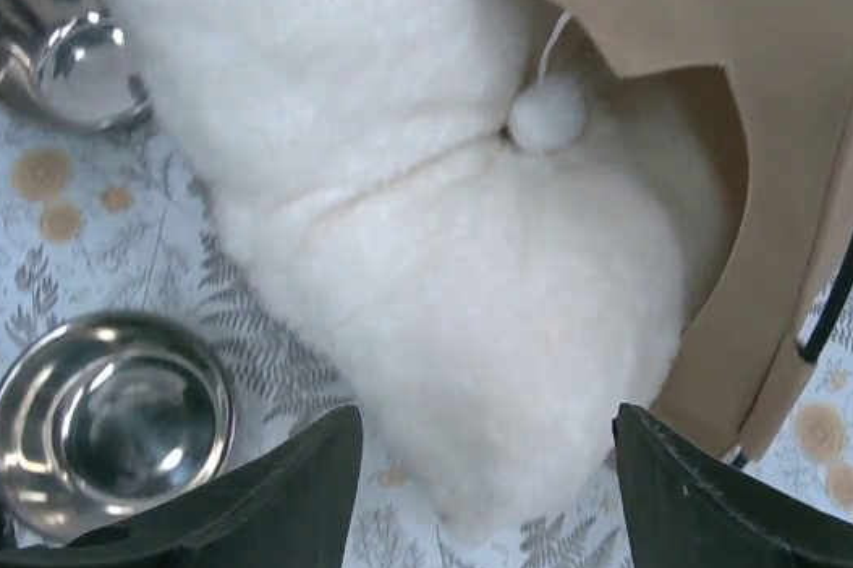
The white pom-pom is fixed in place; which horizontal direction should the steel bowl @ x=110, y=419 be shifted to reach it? right
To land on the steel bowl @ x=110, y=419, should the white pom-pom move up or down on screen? down
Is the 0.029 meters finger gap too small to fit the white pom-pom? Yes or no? yes
